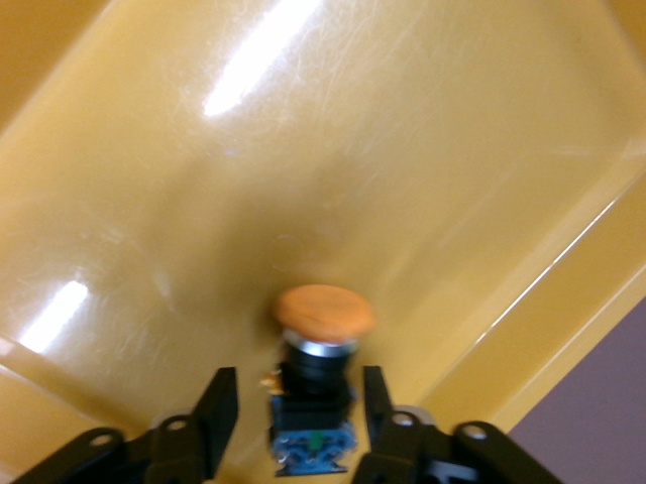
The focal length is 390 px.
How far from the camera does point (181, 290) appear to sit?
165 mm

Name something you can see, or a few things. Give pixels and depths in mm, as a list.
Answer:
- tray floor [150,202]: 154 mm
- orange-yellow-capped button [323,312]: 154 mm

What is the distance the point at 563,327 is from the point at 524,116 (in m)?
0.10

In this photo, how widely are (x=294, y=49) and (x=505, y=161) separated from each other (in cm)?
10.4

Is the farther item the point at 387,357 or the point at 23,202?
the point at 387,357

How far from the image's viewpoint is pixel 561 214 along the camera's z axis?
188mm

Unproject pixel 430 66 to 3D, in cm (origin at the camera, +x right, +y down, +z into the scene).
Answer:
(4.3, -7.3, 15.9)

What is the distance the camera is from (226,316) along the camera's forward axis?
0.17 m

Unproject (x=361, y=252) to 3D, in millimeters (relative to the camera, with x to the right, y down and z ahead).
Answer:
(16, 4, 175)

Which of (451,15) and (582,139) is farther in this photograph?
(582,139)

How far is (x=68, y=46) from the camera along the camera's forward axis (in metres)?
0.14

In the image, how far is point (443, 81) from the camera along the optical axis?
16.1cm

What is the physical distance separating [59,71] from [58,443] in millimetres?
146

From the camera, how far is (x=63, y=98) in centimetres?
13.9

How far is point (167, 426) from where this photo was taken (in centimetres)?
11.3

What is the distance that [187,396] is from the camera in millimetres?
179

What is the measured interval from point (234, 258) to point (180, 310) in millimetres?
33
